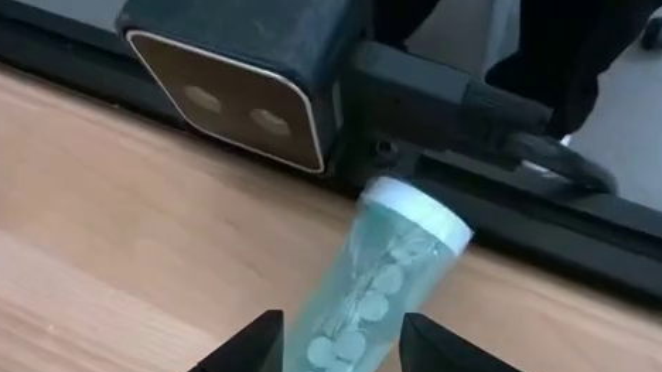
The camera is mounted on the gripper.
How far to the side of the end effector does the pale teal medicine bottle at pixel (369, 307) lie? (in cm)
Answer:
right 0.6
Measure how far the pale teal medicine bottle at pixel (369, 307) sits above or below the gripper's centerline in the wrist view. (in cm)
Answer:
up 0.7
